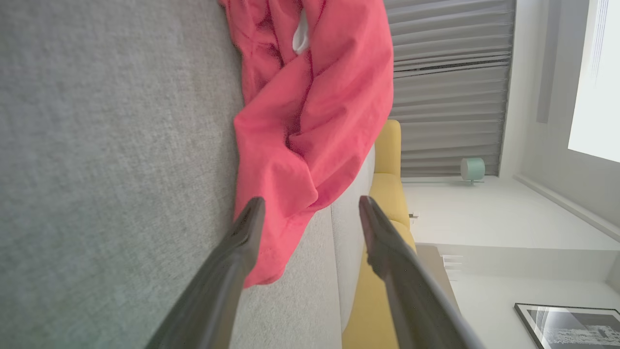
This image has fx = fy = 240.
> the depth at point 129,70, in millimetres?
Roughly 87 mm.
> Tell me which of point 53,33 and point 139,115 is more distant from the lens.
Point 139,115.
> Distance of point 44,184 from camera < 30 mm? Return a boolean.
False
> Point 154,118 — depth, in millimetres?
Roughly 97 mm.
